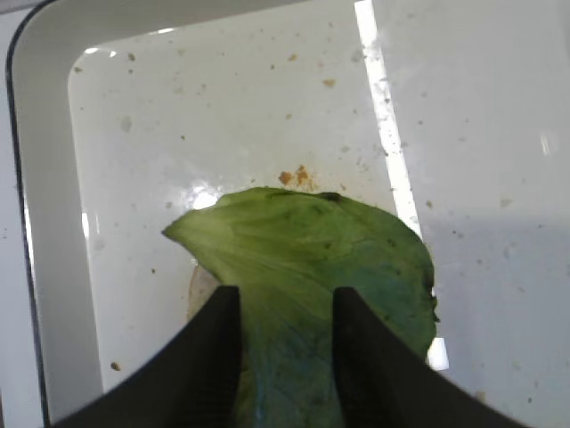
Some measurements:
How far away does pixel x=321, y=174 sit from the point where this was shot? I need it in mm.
180
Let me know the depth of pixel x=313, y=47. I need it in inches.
7.3
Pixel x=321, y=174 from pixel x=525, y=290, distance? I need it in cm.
9.1
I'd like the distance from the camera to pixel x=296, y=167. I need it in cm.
18.2
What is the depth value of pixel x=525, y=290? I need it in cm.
17.0
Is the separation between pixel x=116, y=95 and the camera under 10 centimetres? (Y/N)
N
